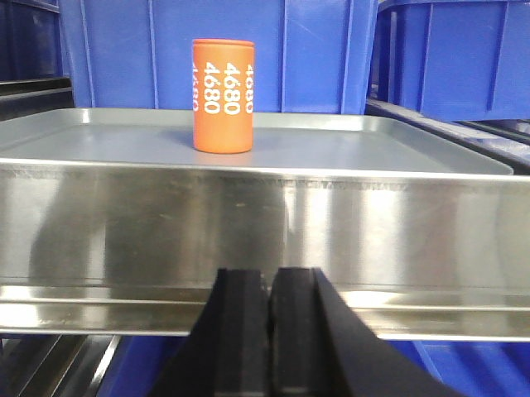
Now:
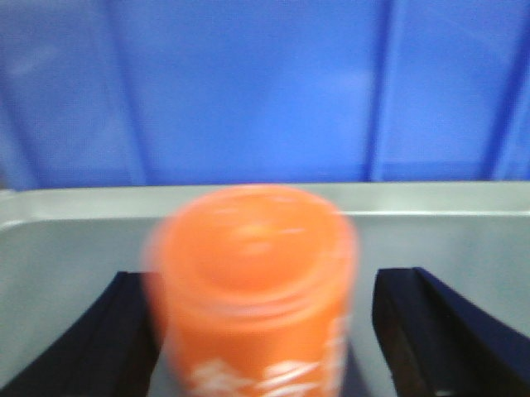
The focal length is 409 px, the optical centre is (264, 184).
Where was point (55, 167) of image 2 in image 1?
[108, 96]
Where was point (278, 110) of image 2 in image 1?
hidden
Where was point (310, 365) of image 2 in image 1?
[238, 71]
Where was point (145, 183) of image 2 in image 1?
[158, 108]
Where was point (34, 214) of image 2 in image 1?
[94, 118]
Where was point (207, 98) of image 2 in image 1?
hidden
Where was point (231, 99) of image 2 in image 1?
hidden
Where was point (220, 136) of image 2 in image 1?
hidden
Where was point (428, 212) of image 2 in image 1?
[309, 127]
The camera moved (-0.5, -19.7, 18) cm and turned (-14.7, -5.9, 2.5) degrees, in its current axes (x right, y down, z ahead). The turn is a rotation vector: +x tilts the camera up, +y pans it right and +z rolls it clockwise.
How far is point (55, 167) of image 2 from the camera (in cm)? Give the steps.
Match in image 1: (108, 96)
Lens distortion: small
Corrected for the turn = (108, 96) rotated by (14.7, 5.9, -2.5) degrees = (137, -11)
Disparity in y = -11 - 167 = -178 px
Pixels from centre = -11 - 184 = -195 px
Depth = (focal length * move down - pixels from centre * move ahead) / disparity = (409 * (-19.7) - (-195) * 18) / (-178) = (-8057.3 - (-3510)) / (-178) = -4547.3 / (-178) = 25.5 cm
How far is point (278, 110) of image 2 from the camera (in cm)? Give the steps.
Match in image 1: hidden, so can't triangulate
Depth by eye ≈ 23.2 cm
